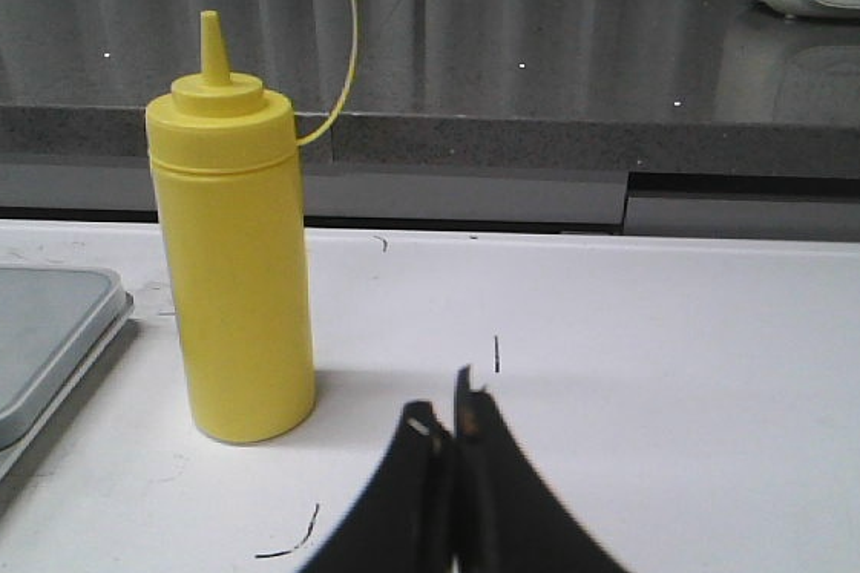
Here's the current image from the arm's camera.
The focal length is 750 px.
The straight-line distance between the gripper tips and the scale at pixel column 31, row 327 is 0.35 m.
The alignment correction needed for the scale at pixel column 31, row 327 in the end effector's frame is 0.22 m left and 0.11 m down.
